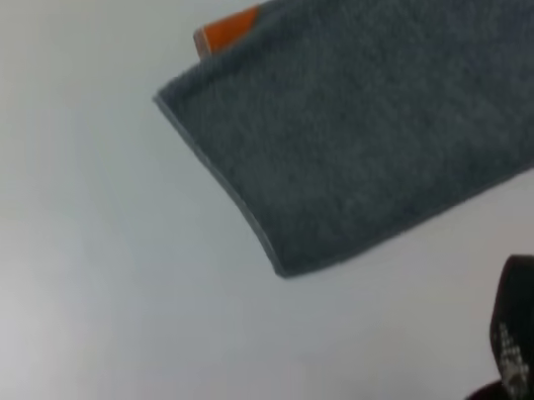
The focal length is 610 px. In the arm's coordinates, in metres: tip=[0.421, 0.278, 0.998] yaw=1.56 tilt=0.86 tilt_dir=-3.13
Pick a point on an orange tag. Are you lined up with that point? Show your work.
Orange tag: pixel (228, 28)
Spot straight below the gripper: (234, 399)
Gap right in the image ≈ 0.002 m
Gap up in the image ≈ 0.209 m
Image right, in the arm's axes = (cos(yaw), sin(yaw)) = (cos(1.56), sin(1.56)) = (0.011, 1.000)
Image up, in the arm's axes = (-sin(yaw), cos(yaw)) = (-1.000, 0.011)
Move = gap right * image right + gap up * image up = 0.002 * (0.011, 1.000) + 0.209 * (-1.000, 0.011) = (-0.209, 0.004) m
Goal = tip + move = (0.421, 0.278) + (-0.209, 0.004) = (0.212, 0.282) m
Length of the move = sqrt((-0.209)^2 + 0.004^2) = 0.209 m
Lined up (within 0.02 m)? 0.209 >= 0.02, so no
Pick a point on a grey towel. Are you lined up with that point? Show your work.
Grey towel: pixel (362, 108)
Spot straight below the gripper: (234, 399)
Gap right in the image ≈ 0.079 m
Gap up in the image ≈ 0.157 m
Image right, in the arm's axes = (cos(yaw), sin(yaw)) = (cos(1.56), sin(1.56)) = (0.011, 1.000)
Image up, in the arm's axes = (-sin(yaw), cos(yaw)) = (-1.000, 0.011)
Move = gap right * image right + gap up * image up = 0.079 * (0.011, 1.000) + 0.157 * (-1.000, 0.011) = (-0.156, 0.081) m
Goal = tip + move = (0.421, 0.278) + (-0.156, 0.081) = (0.265, 0.359) m
Length of the move = sqrt((-0.156)^2 + 0.081^2) = 0.176 m
Lined up (within 0.02 m)? 0.176 >= 0.02, so no
